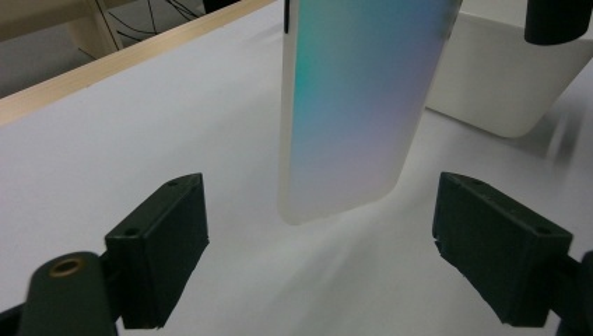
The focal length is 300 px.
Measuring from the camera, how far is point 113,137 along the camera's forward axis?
0.279m

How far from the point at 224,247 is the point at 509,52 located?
0.810 feet

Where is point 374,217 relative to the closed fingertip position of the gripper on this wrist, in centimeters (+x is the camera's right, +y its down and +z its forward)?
(4.6, 2.8, 10.6)

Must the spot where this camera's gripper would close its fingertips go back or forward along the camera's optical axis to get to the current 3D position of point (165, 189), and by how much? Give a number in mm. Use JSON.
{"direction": "back", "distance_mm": 25}

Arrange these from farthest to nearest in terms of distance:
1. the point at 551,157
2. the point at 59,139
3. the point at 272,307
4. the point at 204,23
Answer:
the point at 204,23, the point at 59,139, the point at 551,157, the point at 272,307

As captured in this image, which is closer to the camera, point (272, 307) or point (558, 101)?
point (272, 307)

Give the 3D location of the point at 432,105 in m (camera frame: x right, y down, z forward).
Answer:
(0.130, -0.060, 0.288)

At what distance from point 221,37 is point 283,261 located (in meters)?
0.344

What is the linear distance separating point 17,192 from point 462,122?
0.384 metres

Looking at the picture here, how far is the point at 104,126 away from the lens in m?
0.290

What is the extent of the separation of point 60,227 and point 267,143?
16.7 cm

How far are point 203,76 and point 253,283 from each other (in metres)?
0.255

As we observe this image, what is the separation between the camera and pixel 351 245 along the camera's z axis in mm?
205

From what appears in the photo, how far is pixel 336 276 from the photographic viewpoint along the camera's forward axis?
0.191 m

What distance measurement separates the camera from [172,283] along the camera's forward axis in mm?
77

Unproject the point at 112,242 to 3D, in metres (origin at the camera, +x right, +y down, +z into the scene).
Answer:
(-0.039, 0.016, 0.065)

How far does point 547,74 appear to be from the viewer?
21.4 cm

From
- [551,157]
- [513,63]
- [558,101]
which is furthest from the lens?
[558,101]

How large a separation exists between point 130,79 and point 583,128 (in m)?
0.468

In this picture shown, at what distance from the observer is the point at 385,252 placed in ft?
0.659

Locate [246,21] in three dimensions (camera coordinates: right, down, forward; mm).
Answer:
(-76, -223, 459)

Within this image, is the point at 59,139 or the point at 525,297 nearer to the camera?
the point at 525,297

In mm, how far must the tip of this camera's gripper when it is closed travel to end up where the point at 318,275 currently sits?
98

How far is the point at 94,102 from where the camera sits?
317 millimetres

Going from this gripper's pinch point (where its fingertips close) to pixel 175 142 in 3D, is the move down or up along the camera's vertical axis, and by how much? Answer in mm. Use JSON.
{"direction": "up", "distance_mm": 31}

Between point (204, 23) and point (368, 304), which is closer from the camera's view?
point (368, 304)

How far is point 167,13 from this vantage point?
1.878m
